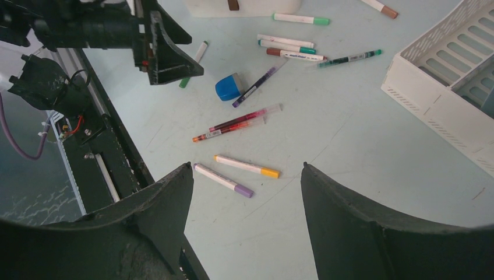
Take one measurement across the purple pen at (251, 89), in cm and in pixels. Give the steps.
Actual size ≈ 14.6 cm
Endpoints: (233, 106), (285, 58)
Size in pixels = √((285 − 233)² + (106 − 58)²) = 71 px
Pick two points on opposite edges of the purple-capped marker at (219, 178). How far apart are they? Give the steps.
Actual size ≈ 12.2 cm
Endpoints: (193, 165), (252, 195)
Size in pixels = √((252 − 193)² + (195 − 165)²) = 66 px
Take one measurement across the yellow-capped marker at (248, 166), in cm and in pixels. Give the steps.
Actual size ≈ 12.2 cm
Endpoints: (213, 157), (279, 175)
Size in pixels = √((279 − 213)² + (175 − 157)²) = 68 px
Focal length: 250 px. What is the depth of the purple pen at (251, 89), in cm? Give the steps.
Distance = focal length × actual size ÷ size in pixels = 250 × 14.6 ÷ 71 = 51.4 cm
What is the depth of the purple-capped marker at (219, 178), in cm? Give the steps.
Distance = focal length × actual size ÷ size in pixels = 250 × 12.2 ÷ 66 = 46.2 cm
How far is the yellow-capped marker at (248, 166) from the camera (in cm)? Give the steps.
Distance = focal length × actual size ÷ size in pixels = 250 × 12.2 ÷ 68 = 44.9 cm
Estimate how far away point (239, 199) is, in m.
0.429
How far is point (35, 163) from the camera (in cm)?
56.7
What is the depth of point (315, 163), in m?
0.420
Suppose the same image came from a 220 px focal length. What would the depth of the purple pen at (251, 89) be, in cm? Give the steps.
Distance = focal length × actual size ÷ size in pixels = 220 × 14.6 ÷ 71 = 45.2 cm
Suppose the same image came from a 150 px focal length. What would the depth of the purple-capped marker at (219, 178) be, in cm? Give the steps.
Distance = focal length × actual size ÷ size in pixels = 150 × 12.2 ÷ 66 = 27.7 cm
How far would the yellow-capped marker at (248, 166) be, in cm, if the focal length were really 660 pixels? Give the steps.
Distance = focal length × actual size ÷ size in pixels = 660 × 12.2 ÷ 68 = 118.4 cm
